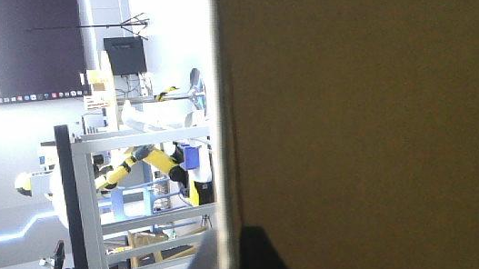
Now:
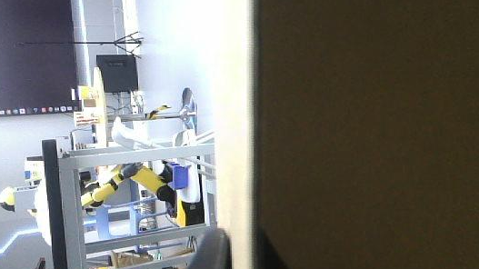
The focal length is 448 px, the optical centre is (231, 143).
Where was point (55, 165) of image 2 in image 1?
[68, 150]
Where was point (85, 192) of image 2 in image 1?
[99, 175]
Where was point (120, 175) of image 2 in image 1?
[132, 158]
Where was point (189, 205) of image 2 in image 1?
[201, 185]
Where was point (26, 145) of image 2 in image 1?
[39, 131]
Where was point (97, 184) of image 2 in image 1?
[110, 167]
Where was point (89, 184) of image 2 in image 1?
[102, 167]
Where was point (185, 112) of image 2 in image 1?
[194, 92]
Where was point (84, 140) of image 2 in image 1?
[96, 124]
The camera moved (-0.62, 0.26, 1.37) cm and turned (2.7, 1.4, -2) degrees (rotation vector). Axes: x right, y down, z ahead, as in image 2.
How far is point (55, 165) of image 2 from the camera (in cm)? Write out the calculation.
Same point in image 1: (68, 150)
Lens distortion: small
Corrected for the turn = (68, 150) rotated by (-2.7, -1.4, 2) degrees = (55, 165)
Disparity in x = 55 - 55 = 0 px, too small to triangulate
Estimated depth: about 178.2 cm
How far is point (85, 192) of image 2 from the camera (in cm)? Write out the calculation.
Same point in image 1: (99, 175)
Lens distortion: small
Corrected for the turn = (99, 175) rotated by (-2.7, -1.4, 2) degrees = (85, 192)
Disparity in x = 85 - 85 = 0 px, too small to triangulate
Estimated depth: about 395.8 cm
